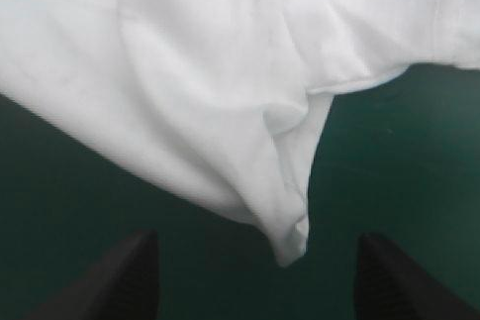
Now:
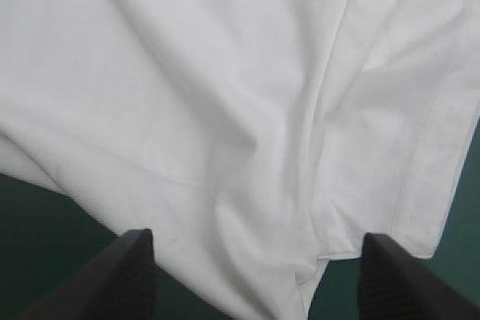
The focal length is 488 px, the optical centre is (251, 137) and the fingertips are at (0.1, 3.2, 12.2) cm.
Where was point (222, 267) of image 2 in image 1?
[150, 120]
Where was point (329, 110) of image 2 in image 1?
out of view
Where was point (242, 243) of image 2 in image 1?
[177, 79]
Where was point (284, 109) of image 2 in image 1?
out of view
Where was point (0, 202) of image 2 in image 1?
out of view
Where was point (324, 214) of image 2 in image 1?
[312, 17]
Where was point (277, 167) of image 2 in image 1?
out of view
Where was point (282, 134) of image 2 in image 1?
out of view
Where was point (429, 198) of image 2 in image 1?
out of view
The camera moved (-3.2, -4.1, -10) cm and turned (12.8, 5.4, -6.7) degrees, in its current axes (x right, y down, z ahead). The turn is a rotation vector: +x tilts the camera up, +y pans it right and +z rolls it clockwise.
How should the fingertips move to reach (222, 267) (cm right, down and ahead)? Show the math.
In image 1: (150, 120)
Lens distortion: small
Without the rotation = (150, 120) rotated by (-12.8, -5.4, 6.7) degrees = (95, 216)
Disparity in x = 95 − 222 = -127 px
Pixels from centre = 95 − 251 = -156 px
Depth = (focal length × move right − pixels from centre × move ahead) ÷ disparity = (488 × (-3.2) − (-156) × (-10)) ÷ (-127) = (-1561.6 − 1560) ÷ (-127) = -3121.6 ÷ (-127) = 24.6 cm
Right of the camera = (x − centre x) × depth ÷ focal length = (222 − 251) × 24.6 ÷ 488 = -1.5 cm
Down from the camera = (y − centre y) × depth ÷ focal length = (267 − 137) × 24.6 ÷ 488 = 6.6 cm
From the fingertips = (right, down, depth) − fingertips = (-1.5, 6.6, 24.6) − (0.1, 3.2, 12.2) = (-1.6, 3.4, 12.4) cm
Between the fingers? no
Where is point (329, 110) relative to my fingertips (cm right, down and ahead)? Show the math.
In image 1: out of view, so can't triangulate
Depth ≈ 25.0 cm
Right of the camera = (x − centre x) × depth ÷ focal length = (329 − 251) × 25.0 ÷ 488 = 4.0 cm
Down from the camera = (y − centre y) × depth ÷ focal length = (110 − 137) × 25.0 ÷ 488 = -1.4 cm
From the fingertips = (right, down, depth) − fingertips = (4.0, -1.4, 25.0) − (0.1, 3.2, 12.2) = (3.9, -4.6, 12.8) cm
Between the fingers? no
